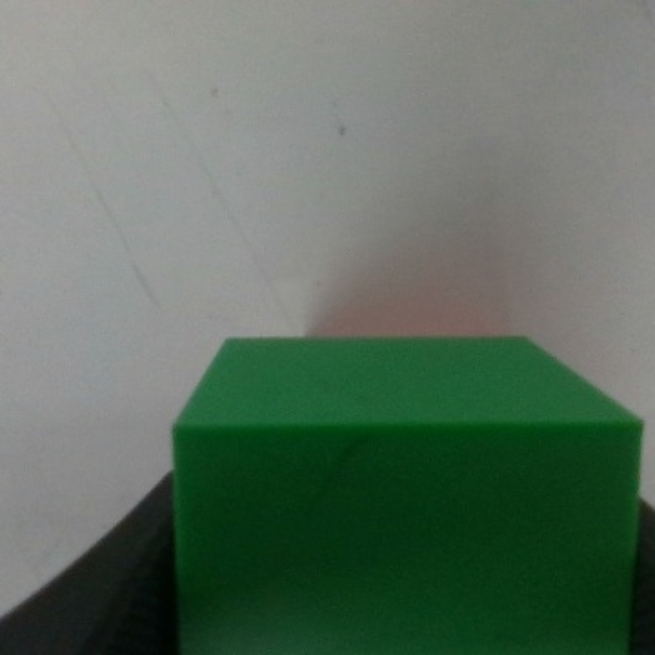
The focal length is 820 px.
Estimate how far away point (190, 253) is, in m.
0.191
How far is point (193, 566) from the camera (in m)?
0.099
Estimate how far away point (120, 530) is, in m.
0.099
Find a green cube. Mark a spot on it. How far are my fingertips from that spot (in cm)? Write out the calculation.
Where the fingertips would meet: pixel (386, 544), depth: about 11.9 cm
Green cube: pixel (406, 492), depth: about 9.8 cm
Ahead = object depth - fingertip depth = 9.8 - 11.9 = -2.1 cm
Right of the fingertips: about 0.1 cm
Down from the fingertips: about -1.2 cm
Total distance = sqrt(ahead^2 + right^2 + down^2) = sqrt((-2.1)^2 + 0.1^2 + (-1.2)^2) = 2.4 cm
